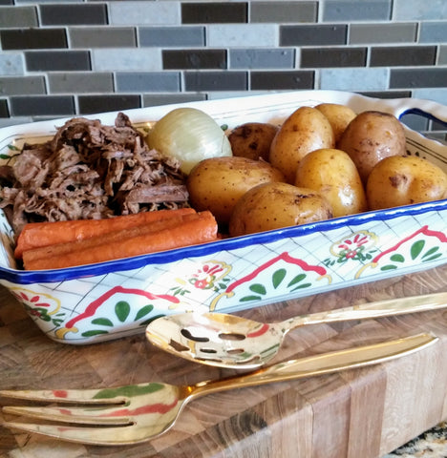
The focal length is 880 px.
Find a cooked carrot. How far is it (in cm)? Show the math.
Pixel: (126, 243)
Edge pixels: (25, 262), (216, 224)
Span in pixels = √((216 − 25)² + (262 − 224)²) = 195 px
True span ≈ 13.2 cm
Depth = focal length × true span / span in pixels = 880 × 13.2 / 195 = 59.6 cm
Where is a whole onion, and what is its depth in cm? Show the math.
Pixel: (188, 137)
Edge pixels: (149, 132), (230, 145)
Span in pixels = √((230 − 149)² + (145 − 132)²) = 82 px
True span ≈ 6.9 cm
Depth = focal length × true span / span in pixels = 880 × 6.9 / 82 = 74.0 cm
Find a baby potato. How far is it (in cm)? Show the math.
Pixel: (277, 208)
Edge pixels: (231, 216), (327, 201)
Span in pixels = √((327 − 231)² + (216 − 201)²) = 97 px
True span ≈ 6.8 cm
Depth = focal length × true span / span in pixels = 880 × 6.8 / 97 = 61.7 cm
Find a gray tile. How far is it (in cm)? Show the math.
Pixel: (353, 79)
Edge pixels: (319, 79), (388, 79)
Span in pixels = 388 − 319 = 69 px
True span ≈ 8.2 cm
Depth = focal length × true span / span in pixels = 880 × 8.2 / 69 = 104.6 cm
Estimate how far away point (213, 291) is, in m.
0.571
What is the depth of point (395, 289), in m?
0.620
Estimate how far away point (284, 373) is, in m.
0.531
